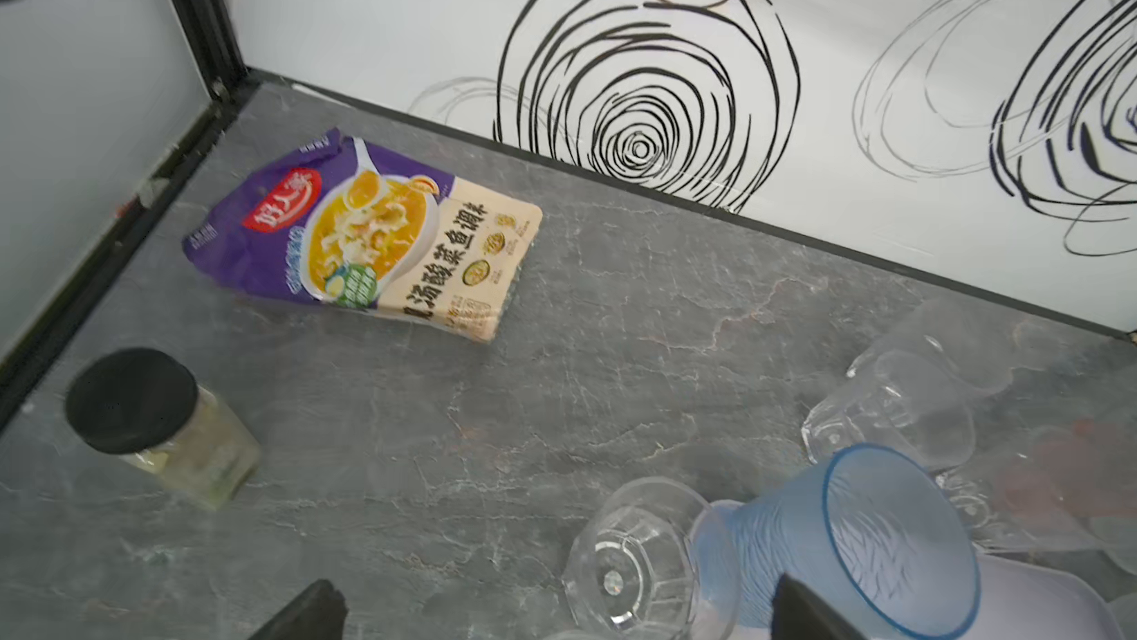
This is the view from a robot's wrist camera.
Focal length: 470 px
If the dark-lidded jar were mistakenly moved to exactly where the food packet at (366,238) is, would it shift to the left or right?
right
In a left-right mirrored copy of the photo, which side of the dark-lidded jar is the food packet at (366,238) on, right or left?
left
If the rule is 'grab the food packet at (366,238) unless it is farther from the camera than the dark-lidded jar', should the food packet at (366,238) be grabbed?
no
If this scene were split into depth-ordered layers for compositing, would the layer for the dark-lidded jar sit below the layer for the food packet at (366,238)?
no
